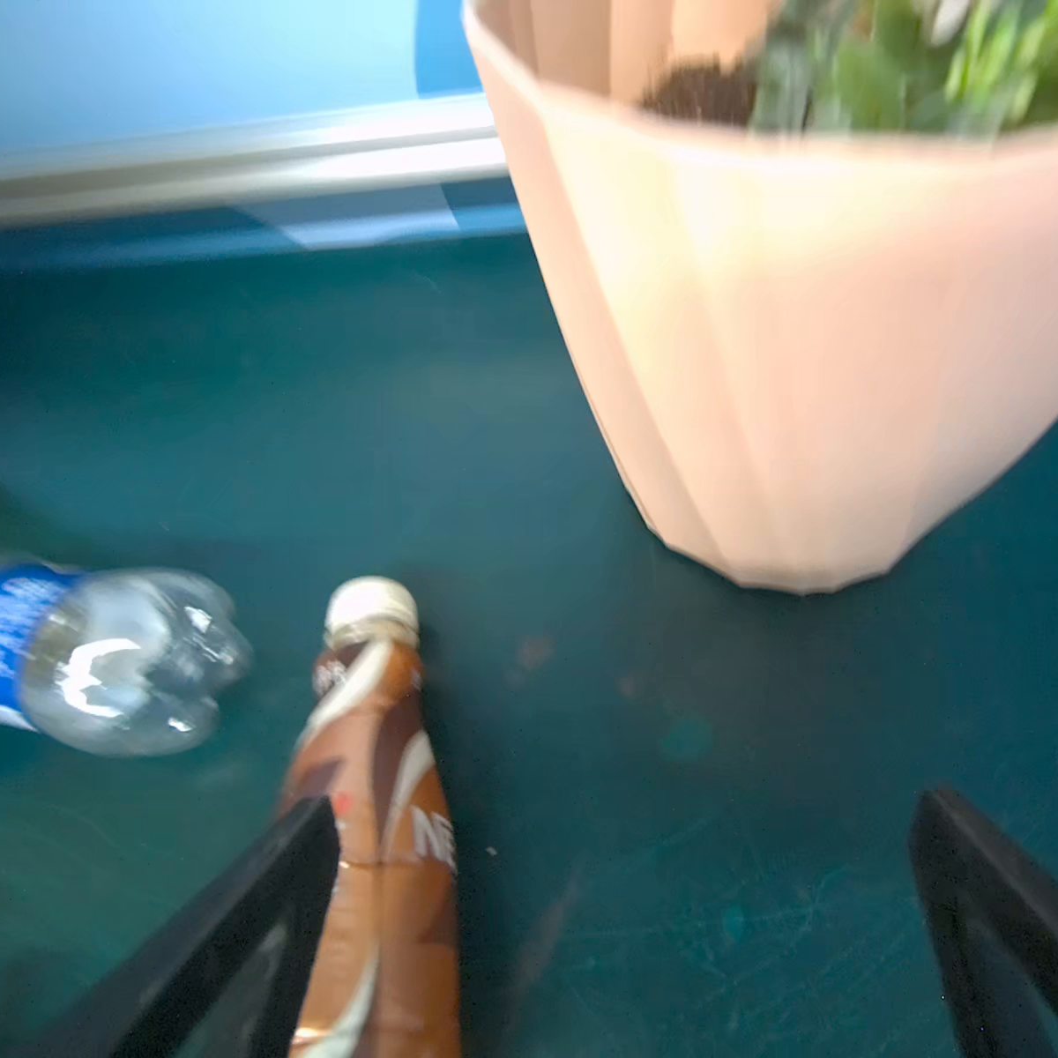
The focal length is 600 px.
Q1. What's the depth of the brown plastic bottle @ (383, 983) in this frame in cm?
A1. 14.5

